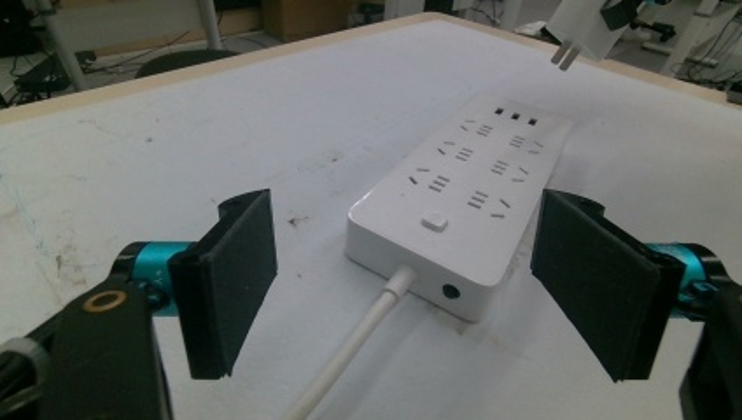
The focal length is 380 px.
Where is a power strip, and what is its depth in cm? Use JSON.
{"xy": [440, 221], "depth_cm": 20.3}
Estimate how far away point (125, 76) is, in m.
1.83
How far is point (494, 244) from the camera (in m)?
0.20
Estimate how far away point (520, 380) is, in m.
0.17
